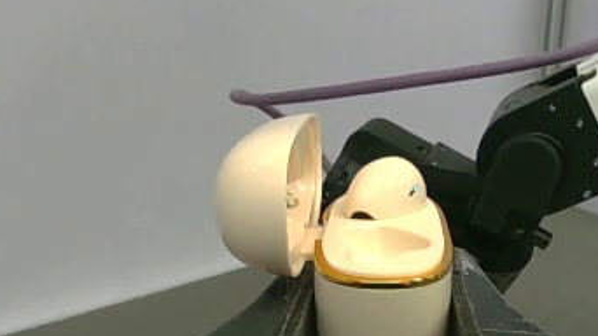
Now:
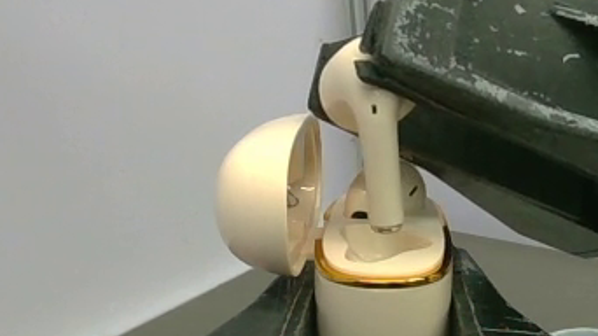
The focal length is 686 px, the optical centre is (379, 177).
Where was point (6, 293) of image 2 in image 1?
[194, 198]
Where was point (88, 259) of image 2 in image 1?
hidden
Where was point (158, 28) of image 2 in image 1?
out of view
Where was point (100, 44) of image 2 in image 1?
out of view
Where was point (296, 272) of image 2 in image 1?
on the gripper
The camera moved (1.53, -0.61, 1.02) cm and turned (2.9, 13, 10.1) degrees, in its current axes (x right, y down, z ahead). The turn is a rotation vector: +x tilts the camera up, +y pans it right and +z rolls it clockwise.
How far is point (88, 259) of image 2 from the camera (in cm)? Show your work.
Match in image 1: hidden, so can't triangulate
Depth by eye ≈ 73.8 cm
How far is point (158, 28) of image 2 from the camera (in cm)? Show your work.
Match in image 1: out of view, so can't triangulate
Depth by eye ≈ 77.4 cm
